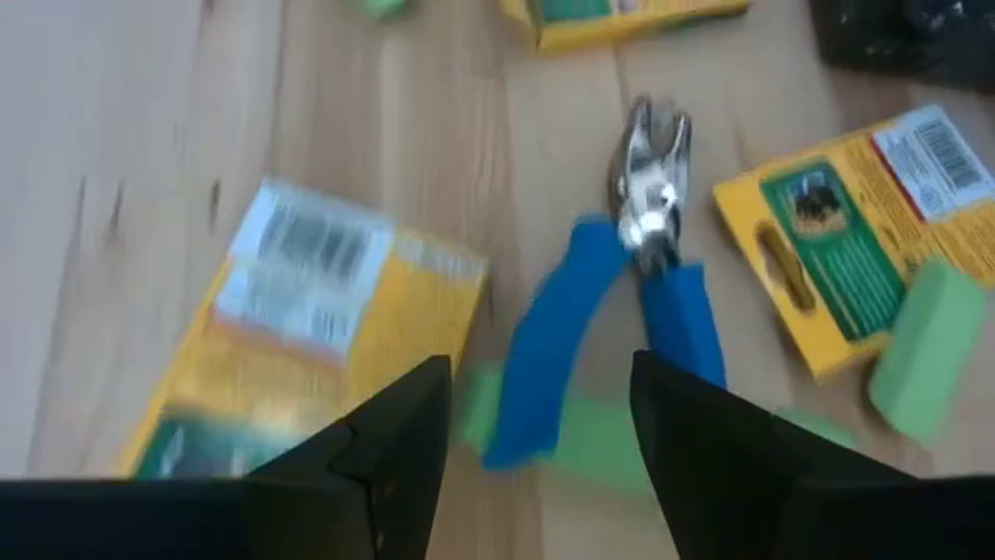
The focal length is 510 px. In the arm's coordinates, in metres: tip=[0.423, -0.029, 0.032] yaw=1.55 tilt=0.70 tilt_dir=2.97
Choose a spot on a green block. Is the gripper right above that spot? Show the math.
Green block: at (919, 366)
Spot straight below the gripper: (533, 383)
Error right in the image ≈ 0.135 m
Error up in the image ≈ 0.012 m
Image right, in the arm's axes = (cos(yaw), sin(yaw)) = (cos(1.55), sin(1.55)) = (0.021, 1.000)
Image up, in the arm's axes = (-sin(yaw), cos(yaw)) = (-1.000, 0.021)
Move = error right × image right + error up × image up = 0.135 × (0.021, 1.000) + 0.012 × (-1.000, 0.021) = (-0.009, 0.135) m
Goal = tip + move = (0.423, -0.029) + (-0.009, 0.135) = (0.414, 0.106) m
Distance to move = √((-0.009)² + 0.135²) = 0.135 m
Lined up (within 0.02 m)? 0.135 ≥ 0.02, so no
